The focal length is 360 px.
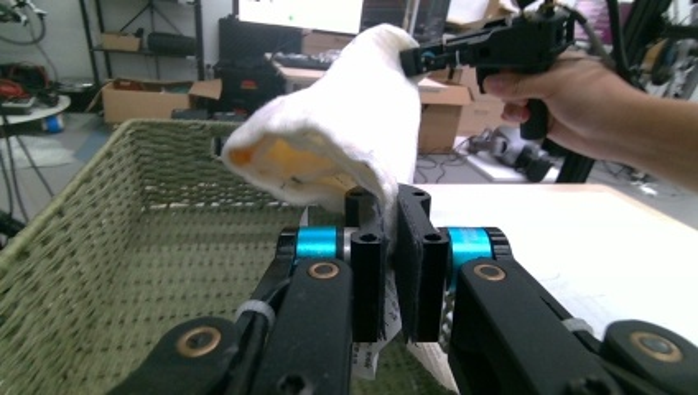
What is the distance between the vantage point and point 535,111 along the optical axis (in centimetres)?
32.7

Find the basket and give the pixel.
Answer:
(148, 239)

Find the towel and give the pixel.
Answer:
(330, 140)

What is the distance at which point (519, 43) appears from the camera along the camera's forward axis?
0.922ft

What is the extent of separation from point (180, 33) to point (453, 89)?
7.052ft

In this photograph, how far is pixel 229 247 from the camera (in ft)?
1.324

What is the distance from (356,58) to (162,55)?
2.849 m

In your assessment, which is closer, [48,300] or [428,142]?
[48,300]

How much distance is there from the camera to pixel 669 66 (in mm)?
3183

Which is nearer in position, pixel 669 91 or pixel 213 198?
pixel 213 198

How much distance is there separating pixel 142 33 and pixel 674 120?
10.720ft

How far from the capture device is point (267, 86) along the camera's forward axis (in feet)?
8.902

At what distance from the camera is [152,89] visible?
248.5 centimetres

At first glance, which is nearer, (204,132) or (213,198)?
(204,132)

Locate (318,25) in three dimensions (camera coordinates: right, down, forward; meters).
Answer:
(-0.147, -0.823, 1.702)

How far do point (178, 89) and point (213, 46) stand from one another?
0.575 m

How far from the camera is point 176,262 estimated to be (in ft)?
1.216

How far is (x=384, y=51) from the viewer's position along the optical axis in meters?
0.324

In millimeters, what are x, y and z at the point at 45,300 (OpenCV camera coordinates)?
(-194, 65, 226)
